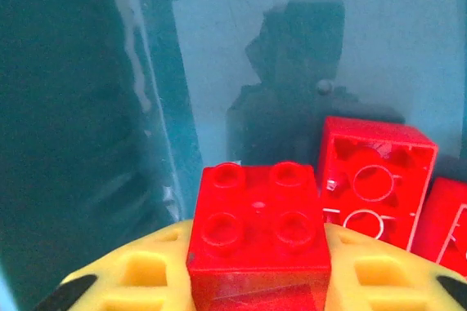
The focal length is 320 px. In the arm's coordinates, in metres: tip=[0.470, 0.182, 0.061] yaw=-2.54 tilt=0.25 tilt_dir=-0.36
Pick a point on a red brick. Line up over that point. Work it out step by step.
Red brick: pixel (258, 224)
Going straight down, the gripper lands at: (266, 239)
Error right in the picture ~ 0.000 m
Error up in the picture ~ 0.014 m
Picture right, in the arm's axes = (cos(yaw), sin(yaw)) = (cos(-2.54), sin(-2.54)) = (-0.824, -0.566)
Picture up, in the arm's axes = (-sin(yaw), cos(yaw)) = (0.566, -0.824)
Move = error right * picture right + error up * picture up = 0.000 * (-0.824, -0.566) + 0.014 * (0.566, -0.824) = (0.008, -0.012) m
Goal = tip + move = (0.470, 0.182) + (0.008, -0.012) = (0.478, 0.170) m
Distance to move = sqrt(0.008**2 + (-0.012)**2) = 0.014 m
Already lined up (within 0.02 m)? 0.014 < 0.02, so yes
